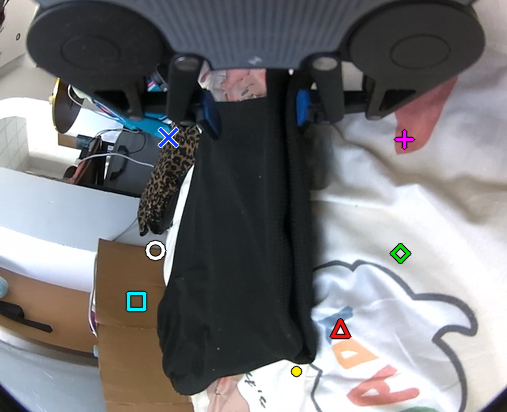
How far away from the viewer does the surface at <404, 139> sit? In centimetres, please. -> 10.6 centimeters
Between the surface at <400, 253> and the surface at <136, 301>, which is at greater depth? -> the surface at <136, 301>
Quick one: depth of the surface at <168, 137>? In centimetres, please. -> 55.6 centimeters
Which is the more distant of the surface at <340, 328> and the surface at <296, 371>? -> the surface at <296, 371>
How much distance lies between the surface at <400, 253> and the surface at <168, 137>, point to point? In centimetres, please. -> 56.7 centimeters
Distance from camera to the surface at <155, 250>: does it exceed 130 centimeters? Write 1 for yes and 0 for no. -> 0
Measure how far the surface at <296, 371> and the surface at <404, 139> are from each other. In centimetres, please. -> 17.2 centimeters
